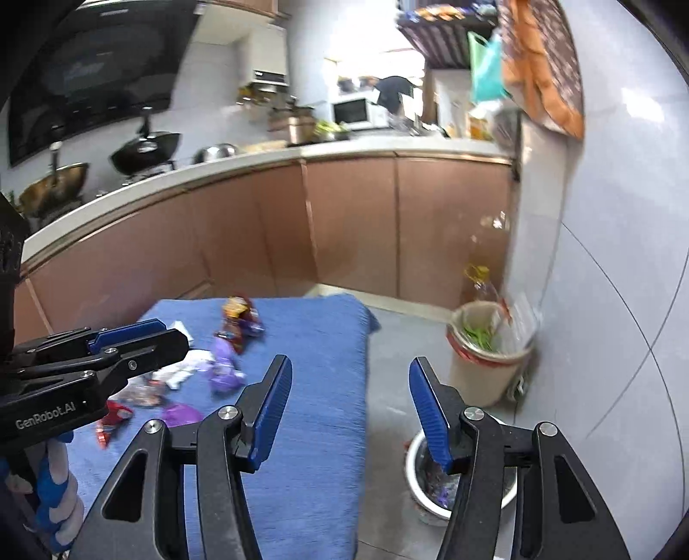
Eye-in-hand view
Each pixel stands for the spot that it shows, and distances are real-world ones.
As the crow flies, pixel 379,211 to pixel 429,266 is 30.9 cm.
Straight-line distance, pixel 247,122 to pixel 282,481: 178.6 cm.
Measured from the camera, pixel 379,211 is 105.9 cm away.
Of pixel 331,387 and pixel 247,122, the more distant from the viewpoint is pixel 247,122.
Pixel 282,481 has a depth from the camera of 23.5 cm.
